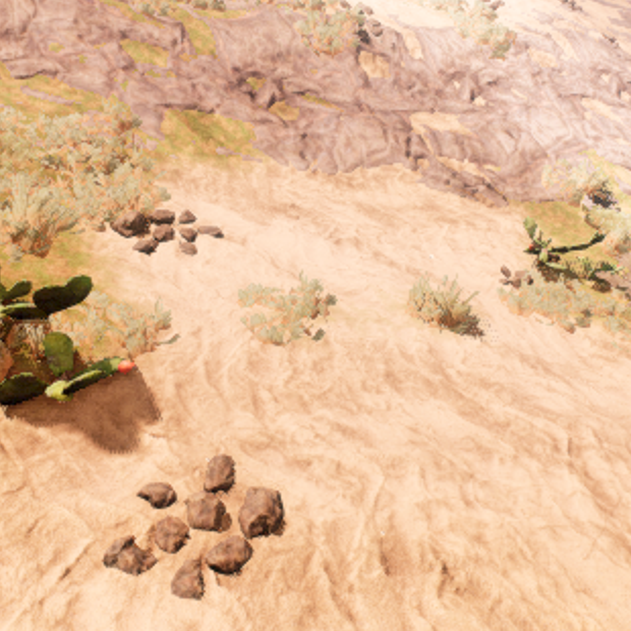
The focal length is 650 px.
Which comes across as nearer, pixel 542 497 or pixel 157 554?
pixel 157 554

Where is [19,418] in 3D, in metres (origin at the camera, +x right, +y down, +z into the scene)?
(-1.35, 0.45, 3.05)

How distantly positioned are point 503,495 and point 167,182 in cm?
386

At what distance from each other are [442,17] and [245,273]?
6.55 m

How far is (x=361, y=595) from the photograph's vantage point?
2.75 meters

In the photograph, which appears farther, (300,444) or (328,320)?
(328,320)

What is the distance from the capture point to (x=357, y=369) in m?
4.16

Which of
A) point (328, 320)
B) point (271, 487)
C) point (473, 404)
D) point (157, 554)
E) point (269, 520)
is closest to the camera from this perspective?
point (157, 554)

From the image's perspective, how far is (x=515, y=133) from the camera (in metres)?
8.33

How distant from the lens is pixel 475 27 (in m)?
9.30

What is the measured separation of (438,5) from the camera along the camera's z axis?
9866 mm

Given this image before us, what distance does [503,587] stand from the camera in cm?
298

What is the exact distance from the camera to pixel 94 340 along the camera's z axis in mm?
3716

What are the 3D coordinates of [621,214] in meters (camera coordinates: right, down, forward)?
(3.70, -1.25, 7.84)

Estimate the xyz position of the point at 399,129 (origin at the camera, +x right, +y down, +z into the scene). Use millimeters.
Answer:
(1012, -2252, 7570)

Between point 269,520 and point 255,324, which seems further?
point 255,324

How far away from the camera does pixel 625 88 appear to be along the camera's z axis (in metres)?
10.0

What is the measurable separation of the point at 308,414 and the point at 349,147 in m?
4.23

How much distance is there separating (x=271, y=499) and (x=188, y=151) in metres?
4.24

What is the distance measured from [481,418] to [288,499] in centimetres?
153

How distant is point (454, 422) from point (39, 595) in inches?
93.5

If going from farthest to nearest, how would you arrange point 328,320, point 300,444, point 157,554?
point 328,320
point 300,444
point 157,554

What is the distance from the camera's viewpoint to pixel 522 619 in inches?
114
